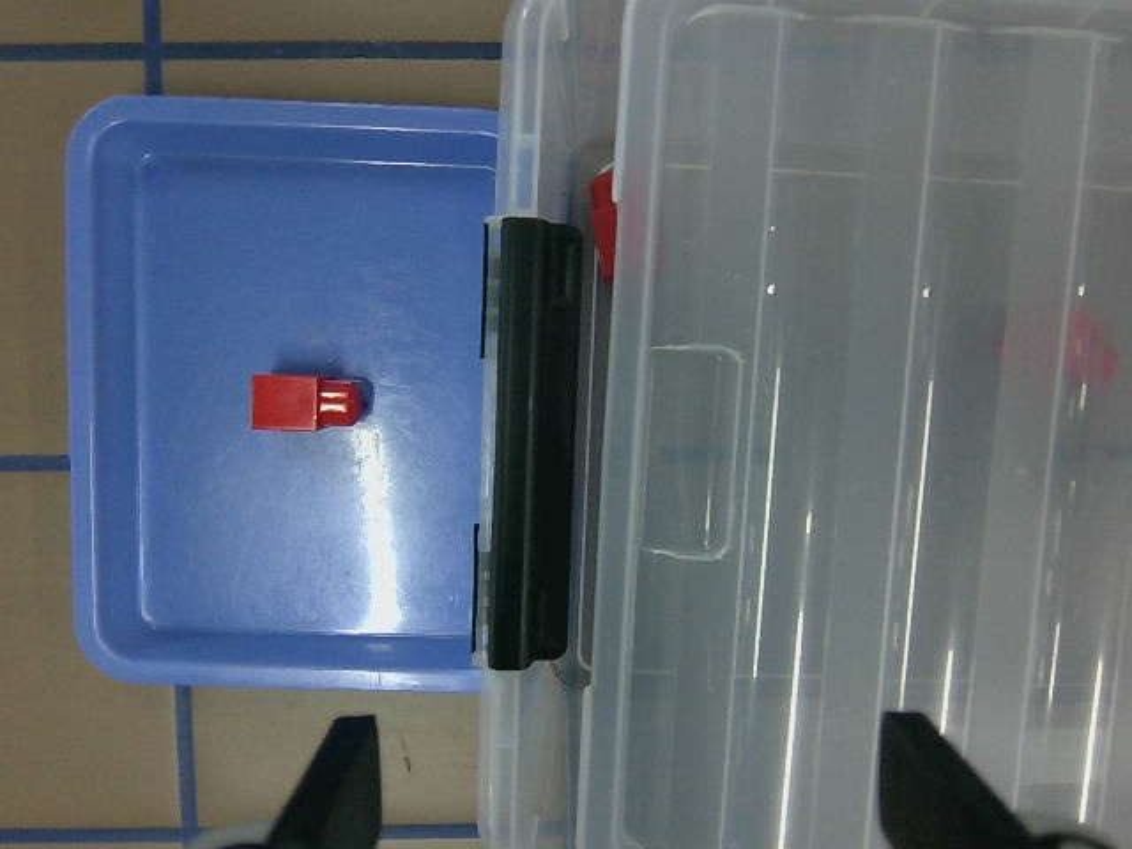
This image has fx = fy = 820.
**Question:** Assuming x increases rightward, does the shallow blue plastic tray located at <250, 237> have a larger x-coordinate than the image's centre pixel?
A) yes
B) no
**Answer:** B)

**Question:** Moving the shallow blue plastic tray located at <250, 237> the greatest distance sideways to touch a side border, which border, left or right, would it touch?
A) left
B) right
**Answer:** B)

